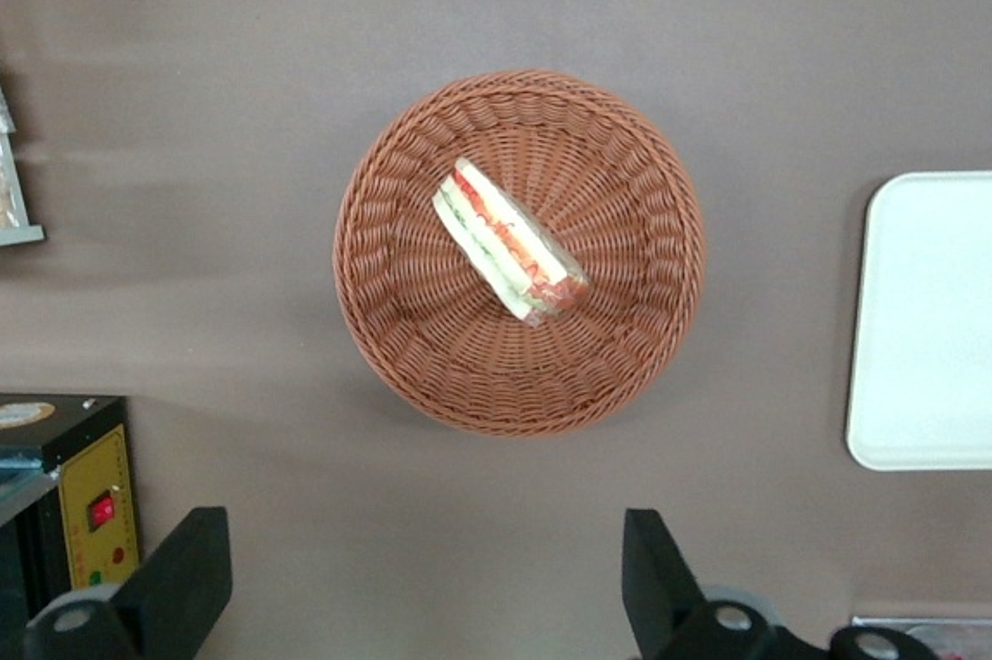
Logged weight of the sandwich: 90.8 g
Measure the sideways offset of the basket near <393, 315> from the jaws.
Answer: left 6.2 centimeters
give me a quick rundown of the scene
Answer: A wrapped sandwich sits in a round reddish-brown wicker basket on a grey surface. There's a white tray at the right edge and a black machine with a yellow panel and a red switch at the lower left. Two dark gripper fingers show at the bottom.
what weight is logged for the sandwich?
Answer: 90.8 g
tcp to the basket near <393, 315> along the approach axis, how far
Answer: around 41.8 centimeters
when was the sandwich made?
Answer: Can't tell from the photo when it was made.
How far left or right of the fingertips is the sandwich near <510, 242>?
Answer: right 3.5 centimeters
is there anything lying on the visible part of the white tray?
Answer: No, it's empty.
